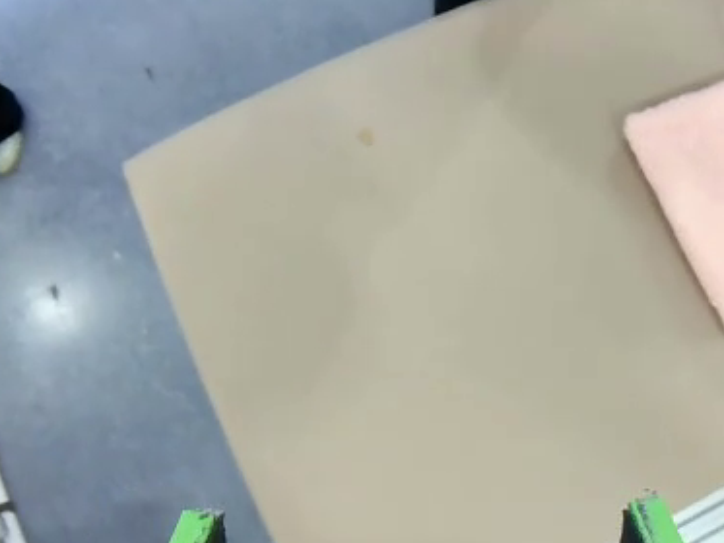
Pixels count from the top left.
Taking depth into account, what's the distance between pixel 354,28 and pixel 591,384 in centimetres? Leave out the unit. 133.0
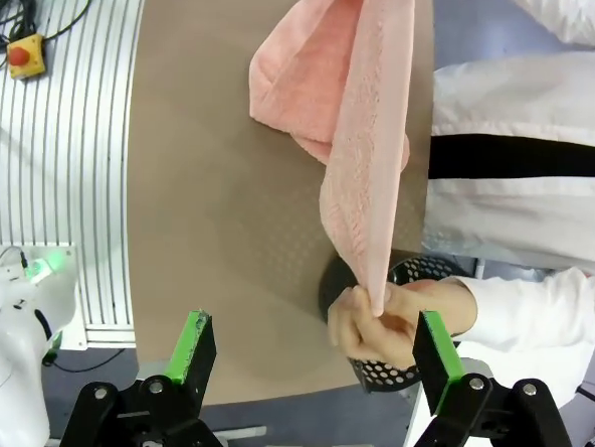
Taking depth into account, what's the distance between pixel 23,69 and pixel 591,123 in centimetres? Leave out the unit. 100.3
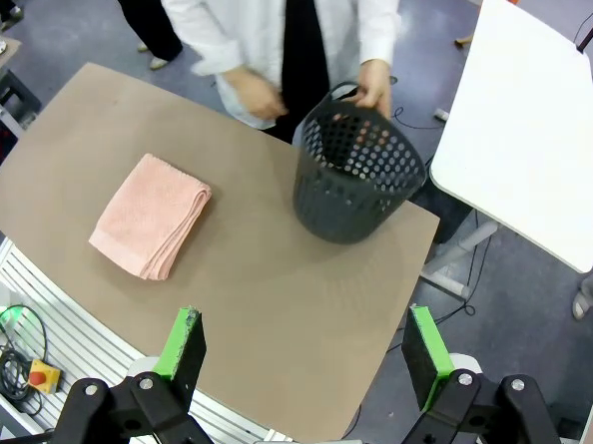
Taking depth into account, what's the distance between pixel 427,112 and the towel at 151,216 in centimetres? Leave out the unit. 184.9
